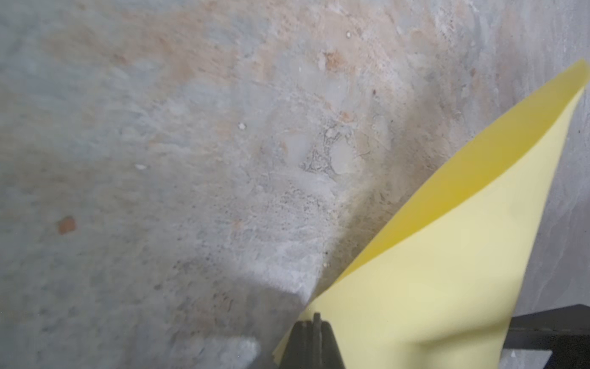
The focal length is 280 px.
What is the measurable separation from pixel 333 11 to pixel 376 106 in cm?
3.6

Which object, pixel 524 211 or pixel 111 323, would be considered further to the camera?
pixel 524 211

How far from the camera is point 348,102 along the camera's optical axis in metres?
0.10

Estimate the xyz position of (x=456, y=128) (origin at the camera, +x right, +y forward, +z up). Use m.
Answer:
(0.081, 0.136, 0.026)

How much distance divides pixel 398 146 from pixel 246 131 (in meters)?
0.07

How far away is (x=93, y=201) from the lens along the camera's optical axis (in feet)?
0.23

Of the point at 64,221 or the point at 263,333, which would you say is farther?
the point at 263,333

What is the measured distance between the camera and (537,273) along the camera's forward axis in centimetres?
19.2

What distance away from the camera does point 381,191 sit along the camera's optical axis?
113mm

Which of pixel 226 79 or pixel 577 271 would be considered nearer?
pixel 226 79

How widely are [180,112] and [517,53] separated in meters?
0.19

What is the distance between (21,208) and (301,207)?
2.63 inches

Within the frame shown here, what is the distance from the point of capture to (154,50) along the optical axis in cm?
7.2

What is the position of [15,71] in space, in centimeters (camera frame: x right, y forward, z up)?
(-5.6, 6.0, 2.2)

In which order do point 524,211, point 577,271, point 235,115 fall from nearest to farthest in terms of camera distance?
point 235,115 → point 524,211 → point 577,271

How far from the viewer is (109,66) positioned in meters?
0.07

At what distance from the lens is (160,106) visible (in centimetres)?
7.4

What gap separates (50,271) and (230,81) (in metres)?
0.06

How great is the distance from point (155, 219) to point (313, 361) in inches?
2.09

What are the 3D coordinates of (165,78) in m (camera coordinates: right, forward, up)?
(-0.033, 0.073, 0.025)

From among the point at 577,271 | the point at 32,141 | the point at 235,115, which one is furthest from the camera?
the point at 577,271

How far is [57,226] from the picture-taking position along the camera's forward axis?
0.07 metres

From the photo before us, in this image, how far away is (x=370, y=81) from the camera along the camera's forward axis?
0.348 ft
